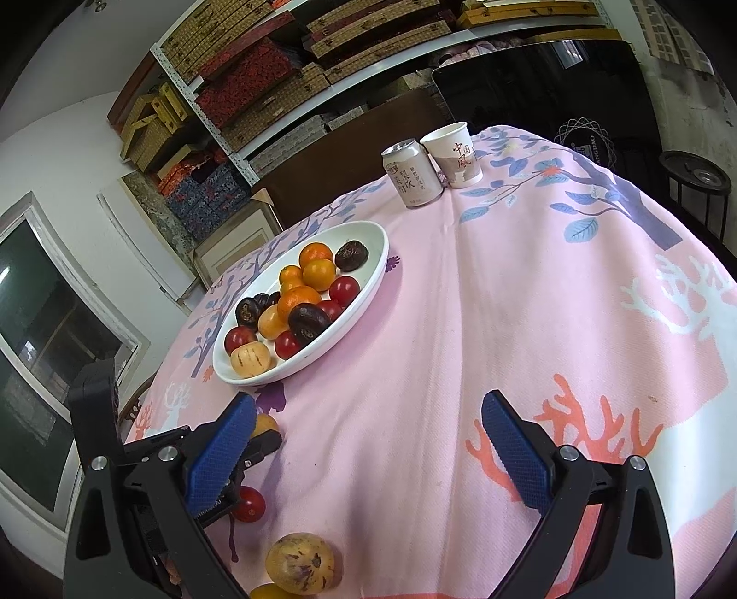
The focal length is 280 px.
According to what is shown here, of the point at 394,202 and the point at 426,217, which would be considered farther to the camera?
the point at 394,202

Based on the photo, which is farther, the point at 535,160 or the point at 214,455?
the point at 535,160

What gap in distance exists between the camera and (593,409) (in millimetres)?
107

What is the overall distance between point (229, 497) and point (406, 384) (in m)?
0.14

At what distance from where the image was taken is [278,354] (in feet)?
0.84

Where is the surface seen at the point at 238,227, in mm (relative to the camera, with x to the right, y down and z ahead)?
(-642, -423, 1233)

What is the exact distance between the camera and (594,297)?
0.14m

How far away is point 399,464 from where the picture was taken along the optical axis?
151 millimetres

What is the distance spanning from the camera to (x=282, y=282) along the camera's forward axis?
34.8 cm

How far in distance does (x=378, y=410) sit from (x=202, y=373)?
32.6cm

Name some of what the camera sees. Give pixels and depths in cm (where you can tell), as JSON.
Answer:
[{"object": "plate", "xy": [376, 249]}, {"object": "yellow fruit", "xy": [300, 562]}, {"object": "tomato", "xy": [249, 505], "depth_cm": 15.6}]

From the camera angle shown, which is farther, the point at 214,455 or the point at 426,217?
the point at 426,217

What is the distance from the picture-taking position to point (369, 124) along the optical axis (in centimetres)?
92.7

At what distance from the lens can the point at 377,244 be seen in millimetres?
310

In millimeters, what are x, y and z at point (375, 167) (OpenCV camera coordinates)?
(19, -589, 1035)

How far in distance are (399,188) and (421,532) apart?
39.1 centimetres

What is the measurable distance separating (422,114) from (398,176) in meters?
0.79

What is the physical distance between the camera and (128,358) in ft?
3.40
